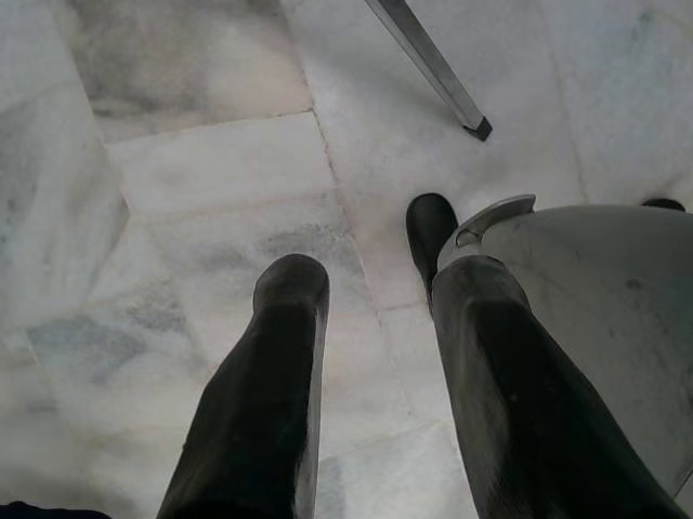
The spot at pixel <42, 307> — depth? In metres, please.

It's about 0.611 metres away.

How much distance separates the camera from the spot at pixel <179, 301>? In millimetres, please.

Maybe 601 millimetres.

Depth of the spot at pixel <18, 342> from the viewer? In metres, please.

About 0.620 metres from the camera.

